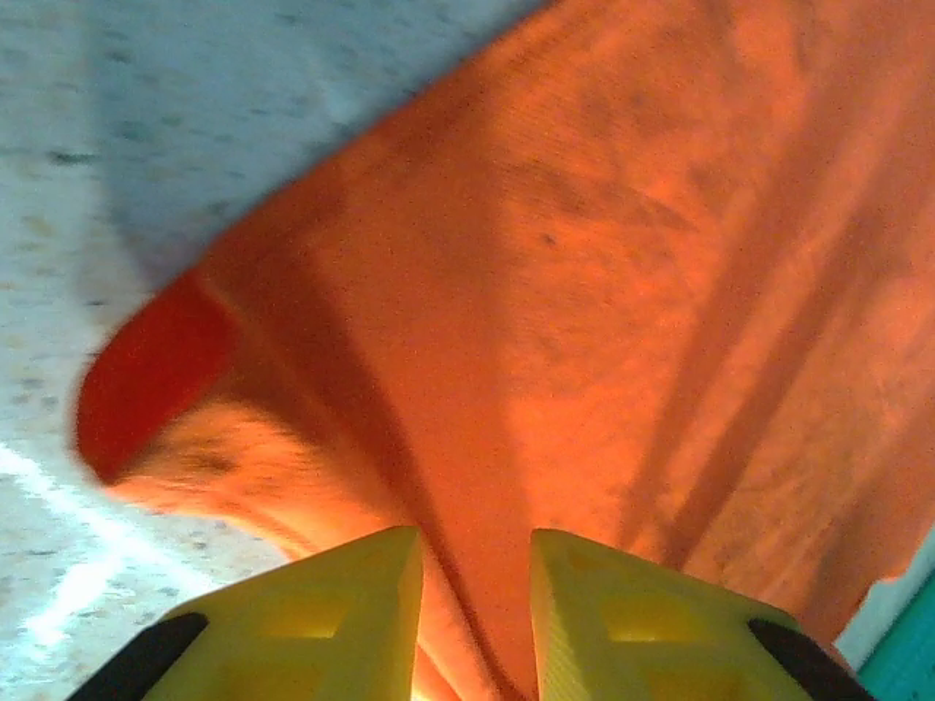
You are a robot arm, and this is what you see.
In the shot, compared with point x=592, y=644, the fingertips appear higher.
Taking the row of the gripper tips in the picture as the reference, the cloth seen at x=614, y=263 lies above it.
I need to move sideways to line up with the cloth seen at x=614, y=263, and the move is 4.4 centimetres to the right.
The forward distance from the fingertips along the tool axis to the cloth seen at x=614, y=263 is 11.1 centimetres.
